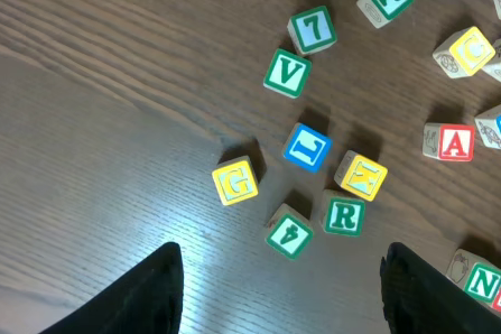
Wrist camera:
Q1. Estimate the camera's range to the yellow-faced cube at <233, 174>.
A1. 11.4 in.

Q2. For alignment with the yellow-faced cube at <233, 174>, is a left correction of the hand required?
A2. Yep.

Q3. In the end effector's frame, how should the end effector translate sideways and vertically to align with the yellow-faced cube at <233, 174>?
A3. 1.4 in left, then 3.3 in down.

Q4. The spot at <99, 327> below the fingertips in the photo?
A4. Yep.

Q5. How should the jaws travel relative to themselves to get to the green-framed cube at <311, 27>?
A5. 1.0 in right, then 0.9 in up, then 8.7 in forward.

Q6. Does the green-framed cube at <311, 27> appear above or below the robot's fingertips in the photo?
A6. Above.

